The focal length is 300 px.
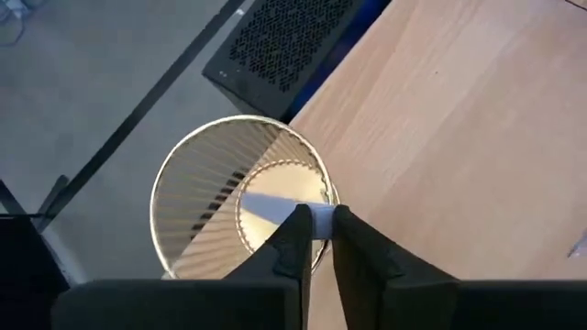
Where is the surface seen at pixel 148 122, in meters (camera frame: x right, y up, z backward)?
(-0.699, 0.216, -1.398)

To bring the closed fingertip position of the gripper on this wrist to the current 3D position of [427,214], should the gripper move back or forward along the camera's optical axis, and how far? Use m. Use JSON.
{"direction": "forward", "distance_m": 0.088}

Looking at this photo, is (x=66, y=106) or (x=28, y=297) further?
(x=66, y=106)

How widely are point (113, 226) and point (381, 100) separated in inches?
57.81

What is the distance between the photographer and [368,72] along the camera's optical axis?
0.222m

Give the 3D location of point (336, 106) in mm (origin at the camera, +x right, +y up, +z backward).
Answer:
(30, 46, -222)

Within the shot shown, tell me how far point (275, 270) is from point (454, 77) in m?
0.208

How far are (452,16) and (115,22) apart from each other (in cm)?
182.0

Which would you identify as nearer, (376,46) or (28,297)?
(376,46)

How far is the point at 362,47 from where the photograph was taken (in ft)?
0.740

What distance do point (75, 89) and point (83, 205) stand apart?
0.613 m

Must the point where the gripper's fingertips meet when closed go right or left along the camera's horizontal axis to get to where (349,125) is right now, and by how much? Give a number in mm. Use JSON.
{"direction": "right", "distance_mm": 29}

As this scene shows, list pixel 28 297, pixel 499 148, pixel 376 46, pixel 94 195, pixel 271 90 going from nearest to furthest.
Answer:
pixel 499 148, pixel 376 46, pixel 271 90, pixel 28 297, pixel 94 195

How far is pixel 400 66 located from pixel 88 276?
1.596 meters

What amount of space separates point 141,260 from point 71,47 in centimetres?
121.1

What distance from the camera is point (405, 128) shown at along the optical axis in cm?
21.0

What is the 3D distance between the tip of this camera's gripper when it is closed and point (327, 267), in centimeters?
10.7

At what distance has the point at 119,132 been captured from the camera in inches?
55.90

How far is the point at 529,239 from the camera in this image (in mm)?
185

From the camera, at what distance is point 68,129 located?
148.4 cm

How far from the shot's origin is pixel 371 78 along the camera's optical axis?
221 mm

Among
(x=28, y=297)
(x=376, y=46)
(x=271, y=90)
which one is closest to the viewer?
(x=376, y=46)

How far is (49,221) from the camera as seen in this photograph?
141.4cm

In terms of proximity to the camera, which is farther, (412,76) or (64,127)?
(64,127)

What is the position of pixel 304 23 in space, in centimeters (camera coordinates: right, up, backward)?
(2.1, 33.9, -69.3)

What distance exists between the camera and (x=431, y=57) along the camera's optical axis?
0.706 feet

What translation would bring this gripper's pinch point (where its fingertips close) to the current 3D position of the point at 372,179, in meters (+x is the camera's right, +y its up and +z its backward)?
(0.044, 0.011, -0.099)
